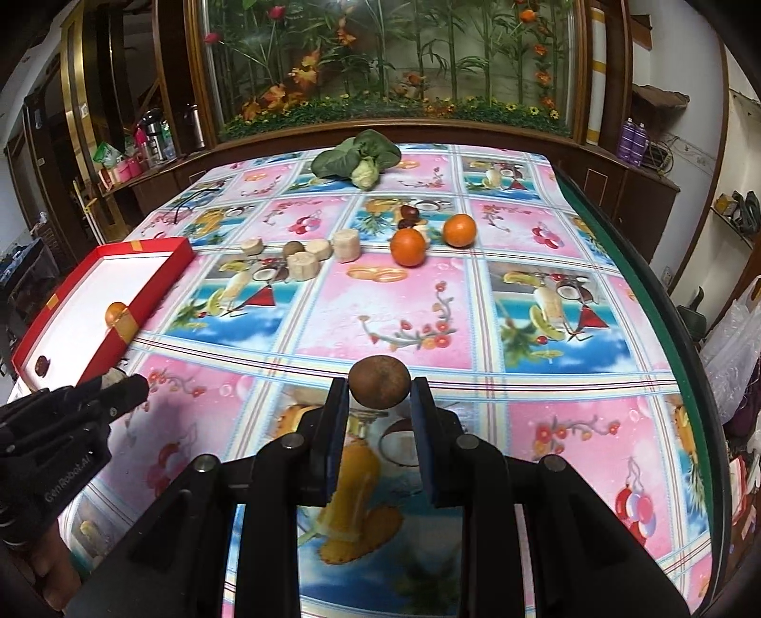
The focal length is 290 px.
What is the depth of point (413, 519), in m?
0.118
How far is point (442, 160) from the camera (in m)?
0.443
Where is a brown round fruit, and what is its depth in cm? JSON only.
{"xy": [379, 381], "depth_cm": 11.3}
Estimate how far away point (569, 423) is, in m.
0.144
